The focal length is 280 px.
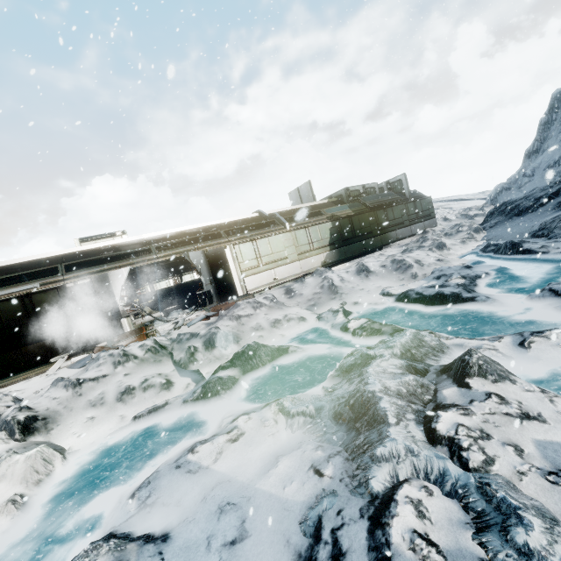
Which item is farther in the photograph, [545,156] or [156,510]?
[545,156]

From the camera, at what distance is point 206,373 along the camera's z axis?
7934 mm

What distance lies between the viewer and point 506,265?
454 inches

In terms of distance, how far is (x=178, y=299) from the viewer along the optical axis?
2058cm

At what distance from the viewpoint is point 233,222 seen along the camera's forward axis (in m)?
17.3

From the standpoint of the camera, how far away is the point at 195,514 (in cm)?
337

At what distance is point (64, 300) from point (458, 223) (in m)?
23.8

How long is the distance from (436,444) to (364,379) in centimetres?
147

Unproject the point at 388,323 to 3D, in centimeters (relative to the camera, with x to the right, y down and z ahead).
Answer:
(326, 128, 845)

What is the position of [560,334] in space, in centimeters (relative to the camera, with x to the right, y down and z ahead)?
(475, 92, 476)

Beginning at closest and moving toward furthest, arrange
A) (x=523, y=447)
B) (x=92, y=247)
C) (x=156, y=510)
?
(x=523, y=447)
(x=156, y=510)
(x=92, y=247)

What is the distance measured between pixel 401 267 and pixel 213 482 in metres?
11.5

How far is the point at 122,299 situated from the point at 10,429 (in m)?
6.48

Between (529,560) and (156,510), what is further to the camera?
(156,510)

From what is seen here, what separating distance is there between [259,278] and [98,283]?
23.5ft

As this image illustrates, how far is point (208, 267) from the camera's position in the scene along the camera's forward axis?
1357 centimetres

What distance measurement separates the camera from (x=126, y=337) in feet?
36.7

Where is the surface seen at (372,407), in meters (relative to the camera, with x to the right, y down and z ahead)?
(1.26, 1.72, 3.81)

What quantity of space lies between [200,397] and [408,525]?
16.6ft

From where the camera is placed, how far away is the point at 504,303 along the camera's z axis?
7.09 metres

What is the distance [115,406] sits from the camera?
6.77m

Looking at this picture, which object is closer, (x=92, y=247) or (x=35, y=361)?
(x=35, y=361)

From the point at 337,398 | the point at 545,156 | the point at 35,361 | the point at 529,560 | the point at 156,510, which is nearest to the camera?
the point at 529,560
